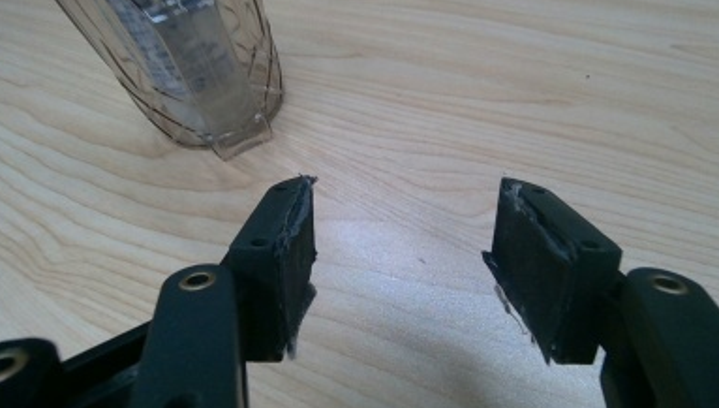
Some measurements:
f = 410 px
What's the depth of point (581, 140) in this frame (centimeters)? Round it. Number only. 18
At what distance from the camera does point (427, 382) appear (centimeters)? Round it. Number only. 13
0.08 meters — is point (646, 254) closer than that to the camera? Nope
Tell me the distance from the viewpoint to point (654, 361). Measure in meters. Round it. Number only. 0.06
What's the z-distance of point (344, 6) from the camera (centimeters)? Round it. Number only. 26
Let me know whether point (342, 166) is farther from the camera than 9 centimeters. Yep
